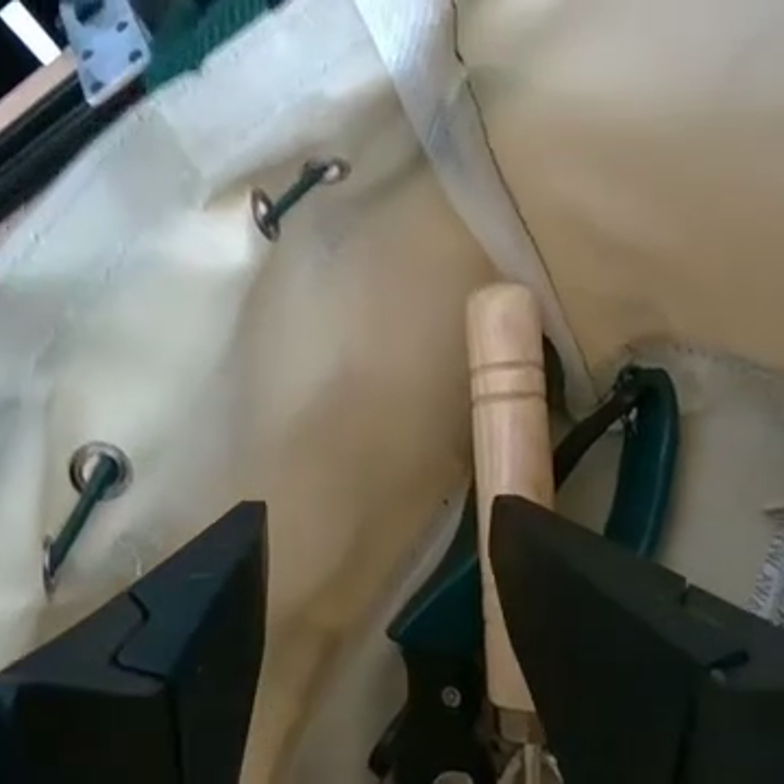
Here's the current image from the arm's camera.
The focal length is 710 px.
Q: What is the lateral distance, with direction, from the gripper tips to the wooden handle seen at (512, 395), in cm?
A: 3.2 cm to the right
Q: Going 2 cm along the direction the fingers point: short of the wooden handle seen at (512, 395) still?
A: Yes
